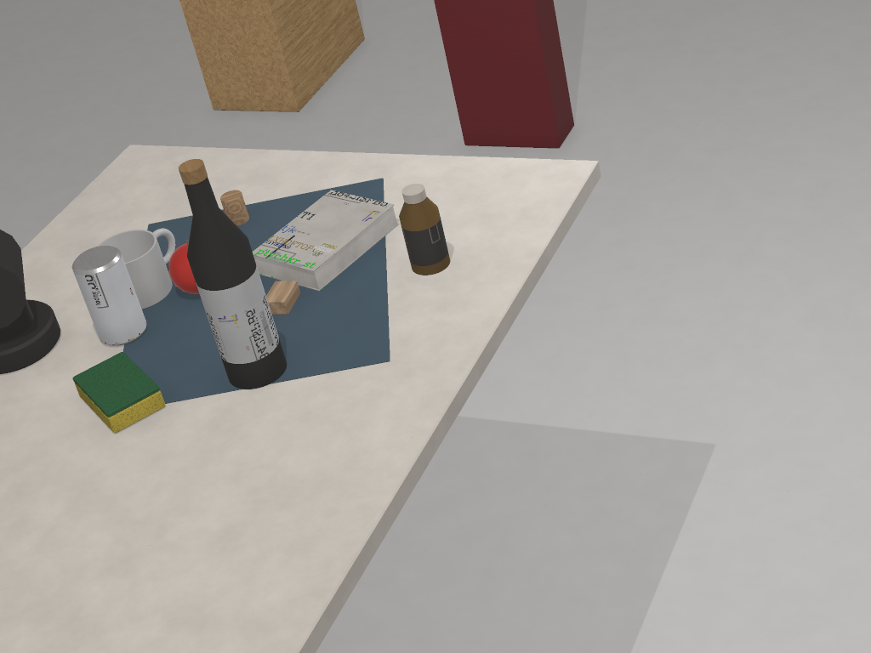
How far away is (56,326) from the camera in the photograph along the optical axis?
218.9cm

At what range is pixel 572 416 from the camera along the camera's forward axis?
3.22 meters

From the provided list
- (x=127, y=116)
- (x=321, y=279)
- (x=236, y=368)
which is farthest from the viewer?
(x=127, y=116)

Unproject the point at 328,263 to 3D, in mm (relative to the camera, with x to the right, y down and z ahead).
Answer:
(-143, -85, 2169)

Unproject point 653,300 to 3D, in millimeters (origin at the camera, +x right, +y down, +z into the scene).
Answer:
(472, -56, 3495)

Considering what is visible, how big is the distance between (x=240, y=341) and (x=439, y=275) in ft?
1.02

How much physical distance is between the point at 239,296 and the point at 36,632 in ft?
1.51

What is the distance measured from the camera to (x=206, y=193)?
6.169ft

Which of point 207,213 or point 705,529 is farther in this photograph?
point 705,529

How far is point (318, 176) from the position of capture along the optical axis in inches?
95.70

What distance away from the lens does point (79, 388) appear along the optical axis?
2.04m

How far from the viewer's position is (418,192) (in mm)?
2091

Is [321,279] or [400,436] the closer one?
[400,436]

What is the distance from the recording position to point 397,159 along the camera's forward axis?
2.42m

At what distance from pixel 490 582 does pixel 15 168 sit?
2.39 meters

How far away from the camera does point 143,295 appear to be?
2.21 meters

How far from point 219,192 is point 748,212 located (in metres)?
1.64
